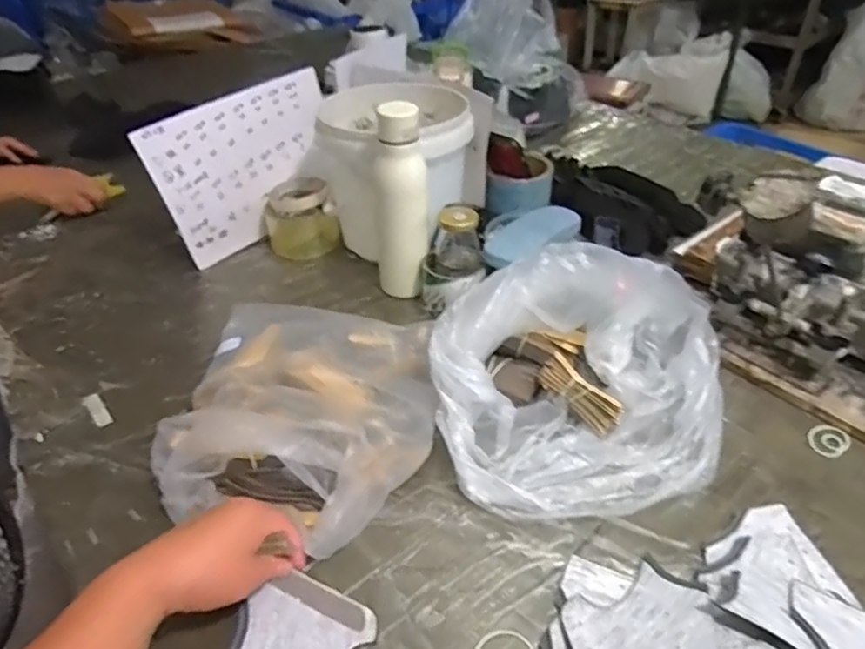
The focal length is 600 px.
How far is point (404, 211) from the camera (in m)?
0.723
